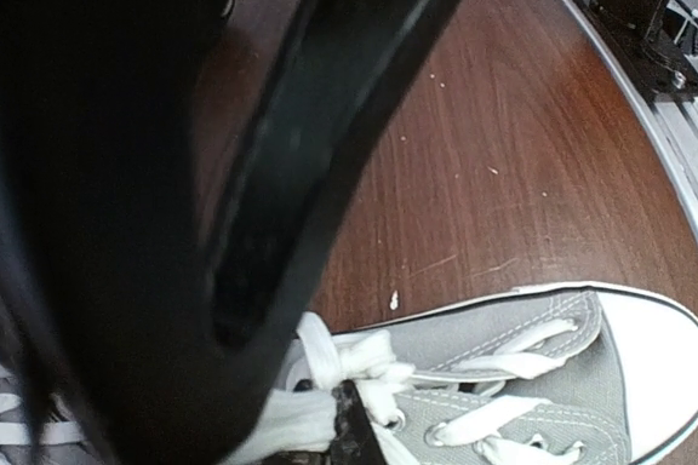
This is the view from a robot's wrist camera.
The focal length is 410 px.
The left/right gap between the gripper fingers and the grey shoe at (567,373) measures 84 millimetres to the right.
Measured from the camera, the grey shoe at (567,373) is 113 millimetres away.
In the gripper's frame, the grey shoe at (567,373) sits relative to its pointing line, up or down, at 19 millimetres down.
